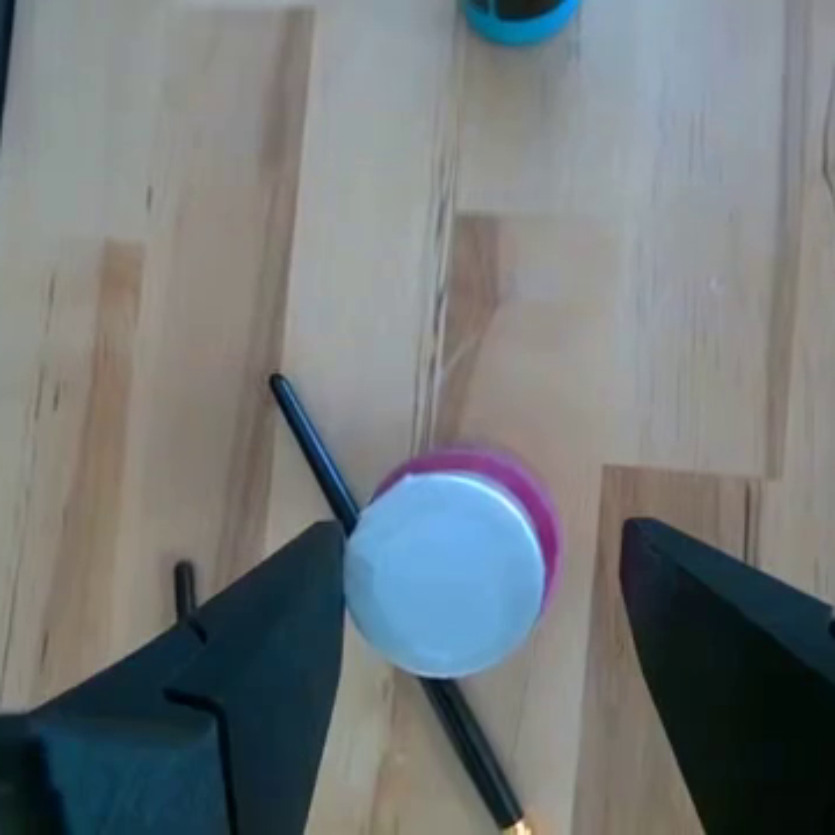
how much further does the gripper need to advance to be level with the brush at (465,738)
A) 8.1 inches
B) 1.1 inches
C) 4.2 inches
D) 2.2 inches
D

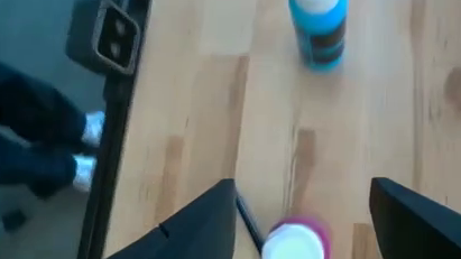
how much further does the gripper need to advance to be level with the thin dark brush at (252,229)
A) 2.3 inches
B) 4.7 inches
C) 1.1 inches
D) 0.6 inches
B

